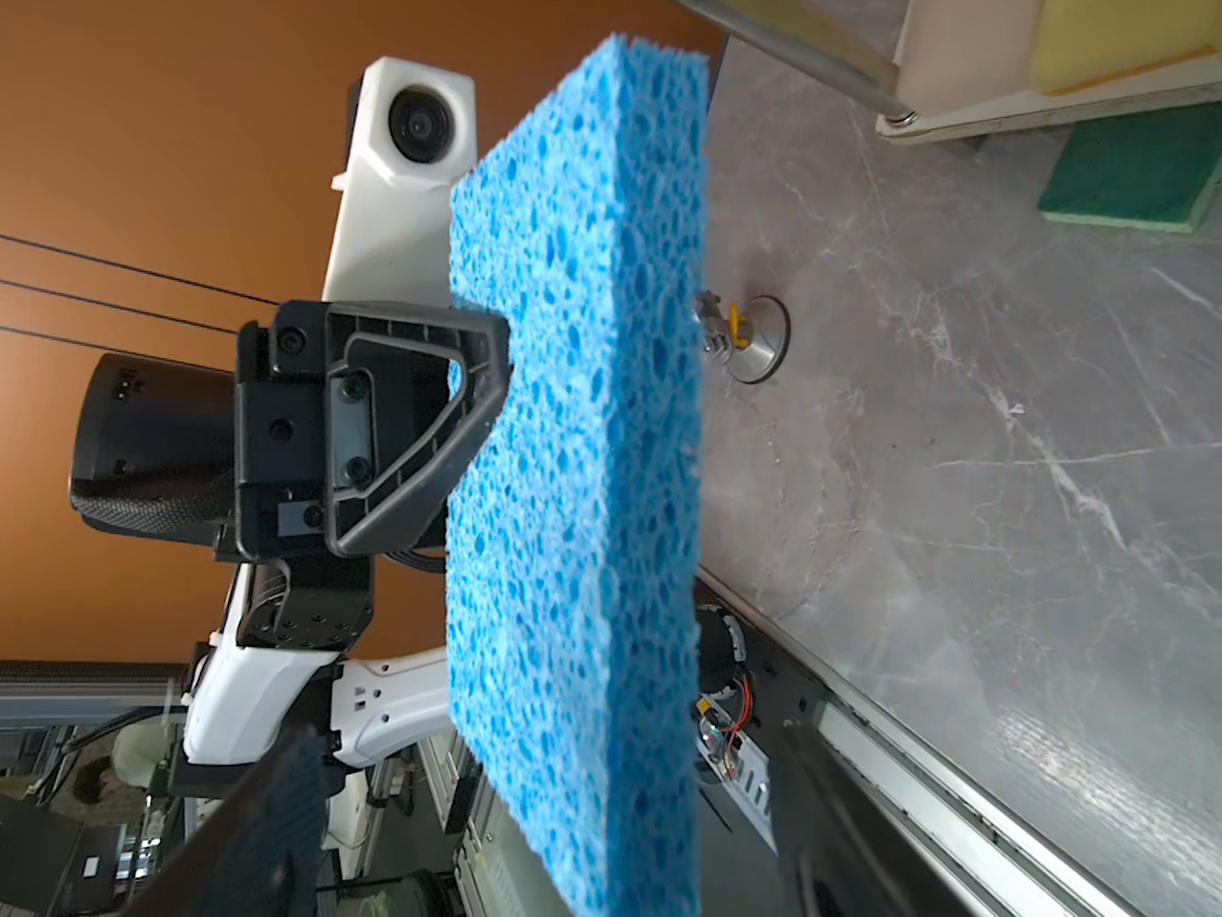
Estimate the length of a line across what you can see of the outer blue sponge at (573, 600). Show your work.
Physical size ≈ 12.1 cm
Edge pixels: (570, 907), (579, 67)
Size in the image = √((579 − 570)² + (907 − 67)²) = 840 px
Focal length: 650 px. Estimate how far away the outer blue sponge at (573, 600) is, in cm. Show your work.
Distance from the camera = focal length × physical size ÷ size in the image = 650 × 12.1 ÷ 840 = 9.4 cm
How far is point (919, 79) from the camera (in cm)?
37.4
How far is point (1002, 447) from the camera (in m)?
0.385
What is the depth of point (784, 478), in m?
0.528
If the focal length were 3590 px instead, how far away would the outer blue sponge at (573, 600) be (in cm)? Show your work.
Distance from the camera = focal length × physical size ÷ size in the image = 3590 × 12.1 ÷ 840 = 51.7 cm
